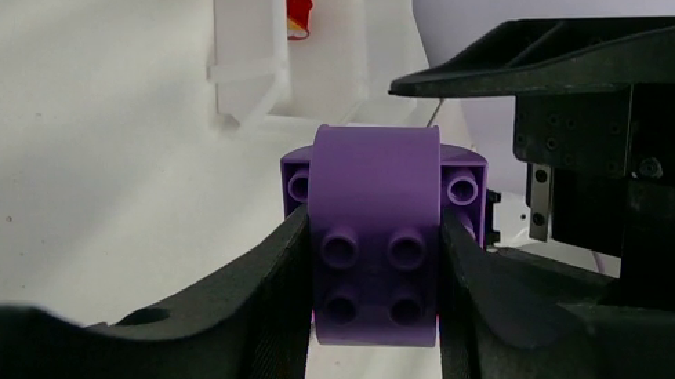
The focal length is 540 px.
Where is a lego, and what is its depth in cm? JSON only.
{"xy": [378, 250], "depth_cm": 12.7}
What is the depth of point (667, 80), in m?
0.162
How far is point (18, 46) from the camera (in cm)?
32.1
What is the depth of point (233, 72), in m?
0.439
